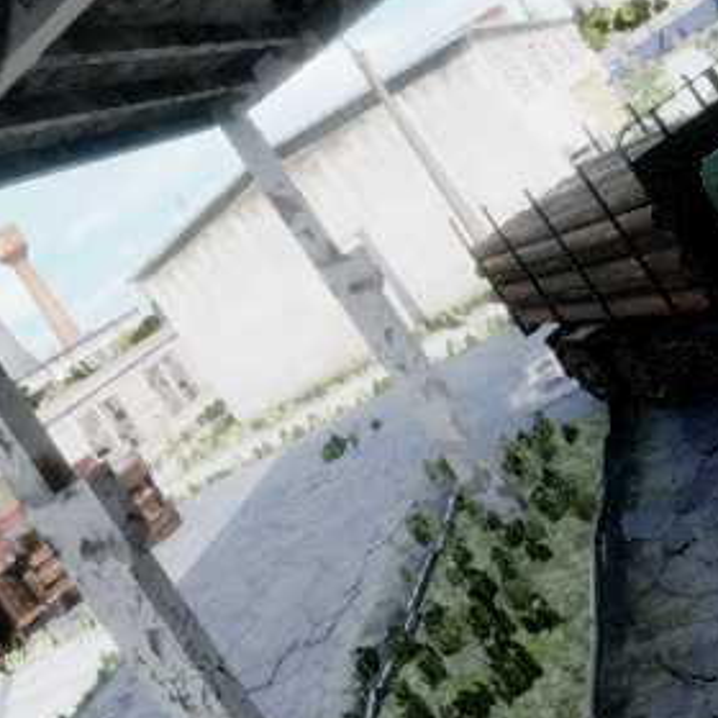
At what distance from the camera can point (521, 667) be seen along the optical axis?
32.1 ft

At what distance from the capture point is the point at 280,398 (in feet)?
111

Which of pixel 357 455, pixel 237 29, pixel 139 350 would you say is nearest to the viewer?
pixel 237 29

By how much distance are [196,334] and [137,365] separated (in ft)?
43.6

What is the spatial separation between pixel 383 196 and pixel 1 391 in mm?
23852

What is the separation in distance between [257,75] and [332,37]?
4.32ft

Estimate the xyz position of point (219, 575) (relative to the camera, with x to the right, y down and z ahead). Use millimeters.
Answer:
(-3408, 4950, 19892)

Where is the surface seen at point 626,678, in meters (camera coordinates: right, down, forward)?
(2.60, 3.10, 9.00)

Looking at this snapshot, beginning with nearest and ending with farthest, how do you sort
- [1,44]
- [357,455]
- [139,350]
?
[1,44]
[357,455]
[139,350]

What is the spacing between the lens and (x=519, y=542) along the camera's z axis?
41.5 feet

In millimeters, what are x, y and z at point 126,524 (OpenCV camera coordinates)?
(-1865, 1264, 6547)

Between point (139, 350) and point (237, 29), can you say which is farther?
point (139, 350)

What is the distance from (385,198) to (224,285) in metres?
7.77

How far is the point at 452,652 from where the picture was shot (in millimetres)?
11163

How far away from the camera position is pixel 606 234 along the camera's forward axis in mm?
11225

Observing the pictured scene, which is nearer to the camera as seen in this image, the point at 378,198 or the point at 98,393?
the point at 378,198

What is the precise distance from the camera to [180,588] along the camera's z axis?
20824 mm

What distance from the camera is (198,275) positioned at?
32.8m

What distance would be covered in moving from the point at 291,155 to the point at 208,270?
6086 millimetres

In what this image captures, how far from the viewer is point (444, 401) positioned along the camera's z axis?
42.9 feet

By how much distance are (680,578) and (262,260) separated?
23853mm

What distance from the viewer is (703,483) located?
1115 centimetres

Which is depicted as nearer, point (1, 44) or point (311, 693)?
point (1, 44)
